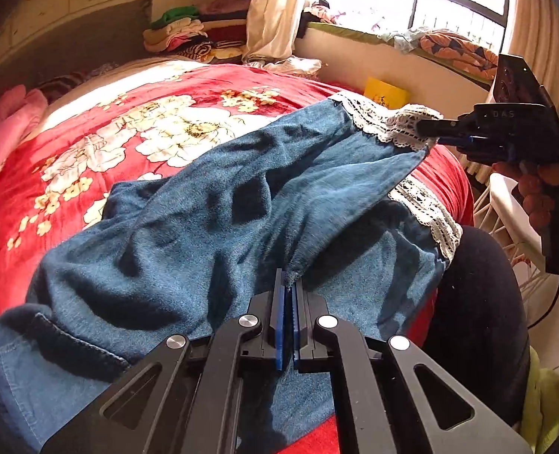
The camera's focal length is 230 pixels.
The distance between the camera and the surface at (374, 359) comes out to 2.4 inches.
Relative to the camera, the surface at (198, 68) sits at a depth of 21.3 inches.
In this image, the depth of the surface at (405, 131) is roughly 7.3 inches.
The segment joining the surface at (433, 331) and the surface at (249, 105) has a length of 15.1 inches.
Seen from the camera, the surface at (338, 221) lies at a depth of 5.0 inches.
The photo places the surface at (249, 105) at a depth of 13.0 inches.
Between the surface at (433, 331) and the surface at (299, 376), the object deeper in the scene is the surface at (433, 331).
